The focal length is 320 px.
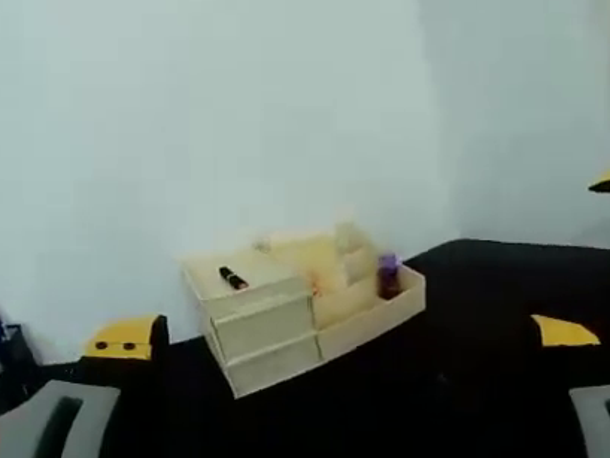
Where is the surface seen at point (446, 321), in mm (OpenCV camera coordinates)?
(220, 155, 455)

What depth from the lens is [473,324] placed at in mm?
422

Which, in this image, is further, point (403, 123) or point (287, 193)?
point (403, 123)

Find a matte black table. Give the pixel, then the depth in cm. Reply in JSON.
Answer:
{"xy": [451, 419], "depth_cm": 25.8}

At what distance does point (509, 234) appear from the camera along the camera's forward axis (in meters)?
0.71

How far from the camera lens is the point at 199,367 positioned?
1.443ft

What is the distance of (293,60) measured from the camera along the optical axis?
1.860 ft

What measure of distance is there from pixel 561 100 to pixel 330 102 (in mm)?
532

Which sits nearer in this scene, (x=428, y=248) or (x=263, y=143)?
(x=263, y=143)

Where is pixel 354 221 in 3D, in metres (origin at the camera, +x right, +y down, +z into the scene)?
(0.107, -0.016, 0.683)

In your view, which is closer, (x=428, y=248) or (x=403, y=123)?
(x=403, y=123)

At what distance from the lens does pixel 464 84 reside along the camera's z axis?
69.2 centimetres

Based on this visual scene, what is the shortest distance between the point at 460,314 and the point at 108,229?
59.0 centimetres

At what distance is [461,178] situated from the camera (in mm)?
793

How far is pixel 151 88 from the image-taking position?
44.9cm

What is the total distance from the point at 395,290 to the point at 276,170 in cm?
30.4

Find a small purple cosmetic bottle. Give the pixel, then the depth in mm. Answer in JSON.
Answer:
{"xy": [388, 275], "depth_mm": 515}

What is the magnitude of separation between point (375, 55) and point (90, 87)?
625mm

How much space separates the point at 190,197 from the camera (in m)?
0.51

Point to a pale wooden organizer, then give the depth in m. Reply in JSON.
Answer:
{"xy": [300, 303], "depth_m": 0.392}
